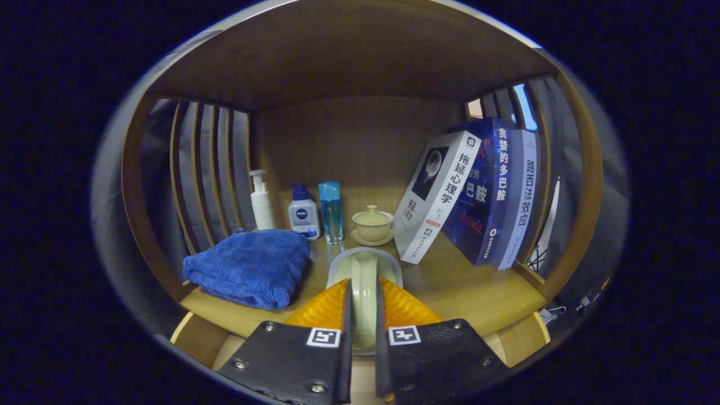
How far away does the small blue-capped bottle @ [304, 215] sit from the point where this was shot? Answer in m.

Looks like 0.368 meters.

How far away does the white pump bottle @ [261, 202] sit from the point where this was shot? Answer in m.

Looks like 0.354 meters.

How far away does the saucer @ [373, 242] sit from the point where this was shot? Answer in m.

Looks like 0.346 meters.

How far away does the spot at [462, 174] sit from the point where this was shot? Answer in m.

Looks like 0.237 meters.

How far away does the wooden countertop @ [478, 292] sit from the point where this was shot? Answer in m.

Looks like 0.197 meters.

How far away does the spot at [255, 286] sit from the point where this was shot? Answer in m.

Looks like 0.167 meters.

